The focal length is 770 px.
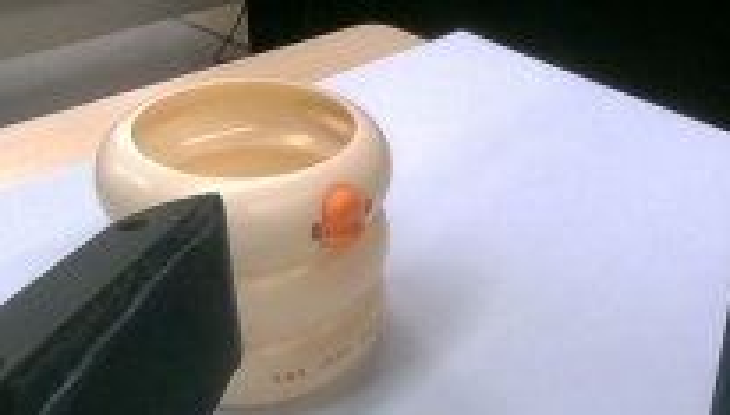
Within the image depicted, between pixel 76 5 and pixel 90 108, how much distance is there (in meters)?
1.171

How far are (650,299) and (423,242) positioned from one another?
0.117 metres

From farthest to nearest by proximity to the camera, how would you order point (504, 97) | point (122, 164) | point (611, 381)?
point (504, 97) → point (611, 381) → point (122, 164)

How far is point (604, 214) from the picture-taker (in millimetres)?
419

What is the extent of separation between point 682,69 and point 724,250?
2.294 ft

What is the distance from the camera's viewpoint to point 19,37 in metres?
1.571

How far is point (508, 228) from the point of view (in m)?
0.407

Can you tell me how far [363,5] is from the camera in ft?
5.153

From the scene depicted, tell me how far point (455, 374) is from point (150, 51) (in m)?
1.718

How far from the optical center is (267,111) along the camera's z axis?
32.0 centimetres

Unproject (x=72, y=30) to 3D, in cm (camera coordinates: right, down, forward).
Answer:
(-56.0, -35.2, 162.9)

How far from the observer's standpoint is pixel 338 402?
0.307 metres

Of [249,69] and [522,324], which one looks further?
[249,69]

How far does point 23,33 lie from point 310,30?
526mm

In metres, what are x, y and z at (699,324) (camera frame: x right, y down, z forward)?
(0.158, 0.056, 0.342)

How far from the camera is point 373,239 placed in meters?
0.292

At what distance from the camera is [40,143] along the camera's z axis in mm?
509

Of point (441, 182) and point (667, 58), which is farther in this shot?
point (667, 58)

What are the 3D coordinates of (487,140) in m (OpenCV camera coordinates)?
(0.079, -0.043, 0.487)

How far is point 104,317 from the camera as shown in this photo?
73 mm

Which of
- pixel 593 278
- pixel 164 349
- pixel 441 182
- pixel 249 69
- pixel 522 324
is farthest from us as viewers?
pixel 249 69

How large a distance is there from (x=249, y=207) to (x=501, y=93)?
13.01 inches

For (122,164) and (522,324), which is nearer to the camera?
(122,164)
